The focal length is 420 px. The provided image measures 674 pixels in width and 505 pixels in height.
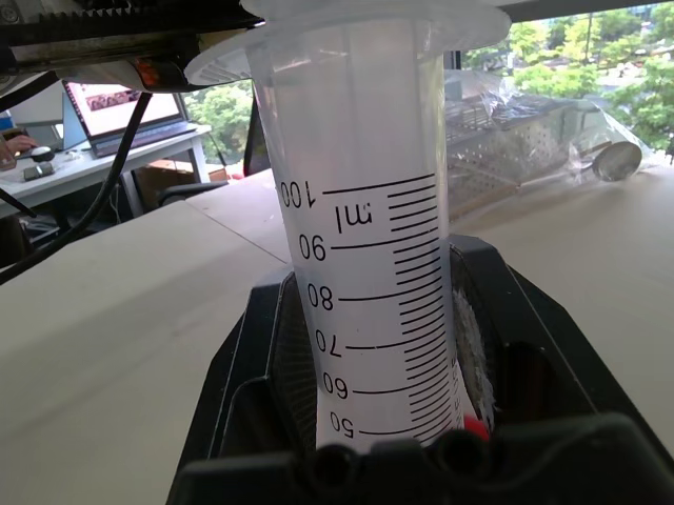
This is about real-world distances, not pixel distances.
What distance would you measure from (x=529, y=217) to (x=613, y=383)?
38.8 cm

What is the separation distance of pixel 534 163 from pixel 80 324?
17.18 inches

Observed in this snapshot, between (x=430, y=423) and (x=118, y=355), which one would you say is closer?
(x=430, y=423)

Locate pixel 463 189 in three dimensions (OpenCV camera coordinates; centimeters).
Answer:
(12.4, -5.9, 39.0)

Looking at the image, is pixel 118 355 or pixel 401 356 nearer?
pixel 401 356

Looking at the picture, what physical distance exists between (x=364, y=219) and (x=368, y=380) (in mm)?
34

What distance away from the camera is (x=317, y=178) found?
0.08 m

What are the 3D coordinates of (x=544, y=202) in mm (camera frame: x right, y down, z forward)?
(226, -53, 439)

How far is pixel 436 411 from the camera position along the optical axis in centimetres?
9.1

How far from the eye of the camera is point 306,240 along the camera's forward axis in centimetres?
8.0

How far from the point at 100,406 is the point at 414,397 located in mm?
232

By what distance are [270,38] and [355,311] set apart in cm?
5.1

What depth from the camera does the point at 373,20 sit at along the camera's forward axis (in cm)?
6.7

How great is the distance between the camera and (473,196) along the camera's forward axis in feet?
1.30

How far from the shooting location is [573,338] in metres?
0.06

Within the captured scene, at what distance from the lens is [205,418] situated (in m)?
0.06

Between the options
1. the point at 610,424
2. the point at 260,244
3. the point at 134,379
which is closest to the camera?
the point at 610,424

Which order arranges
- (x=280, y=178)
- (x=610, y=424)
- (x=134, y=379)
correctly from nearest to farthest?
1. (x=610, y=424)
2. (x=280, y=178)
3. (x=134, y=379)

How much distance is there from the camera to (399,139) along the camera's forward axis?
74 millimetres

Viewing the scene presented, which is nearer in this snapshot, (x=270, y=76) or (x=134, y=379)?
(x=270, y=76)

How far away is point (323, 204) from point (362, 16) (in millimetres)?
32

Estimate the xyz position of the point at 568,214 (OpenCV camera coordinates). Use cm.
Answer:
(23.7, -3.8, 41.4)

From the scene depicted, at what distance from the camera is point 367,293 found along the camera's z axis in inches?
3.11
